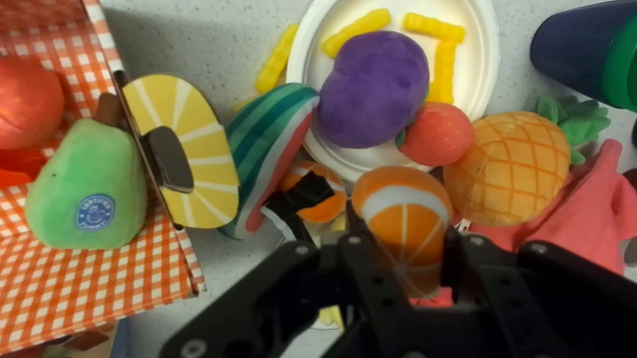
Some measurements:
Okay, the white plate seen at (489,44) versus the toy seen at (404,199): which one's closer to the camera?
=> toy
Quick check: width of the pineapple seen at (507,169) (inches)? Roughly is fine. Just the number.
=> 3
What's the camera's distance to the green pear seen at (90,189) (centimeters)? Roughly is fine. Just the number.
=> 21
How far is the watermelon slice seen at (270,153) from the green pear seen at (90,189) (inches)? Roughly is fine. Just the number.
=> 4
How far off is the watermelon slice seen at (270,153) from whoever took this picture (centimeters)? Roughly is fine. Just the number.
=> 23
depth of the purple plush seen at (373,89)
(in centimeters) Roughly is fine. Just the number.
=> 23
